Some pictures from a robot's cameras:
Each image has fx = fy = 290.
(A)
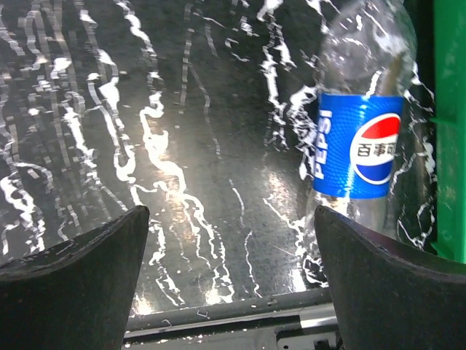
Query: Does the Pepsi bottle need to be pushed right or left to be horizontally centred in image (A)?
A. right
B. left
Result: B. left
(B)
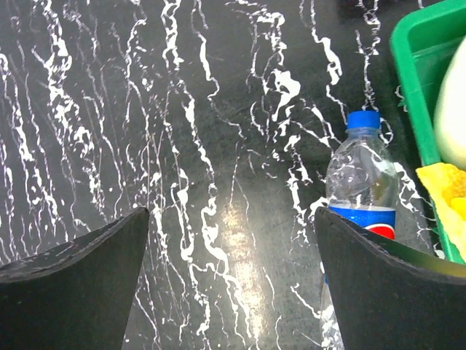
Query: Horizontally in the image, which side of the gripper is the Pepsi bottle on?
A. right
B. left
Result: A. right
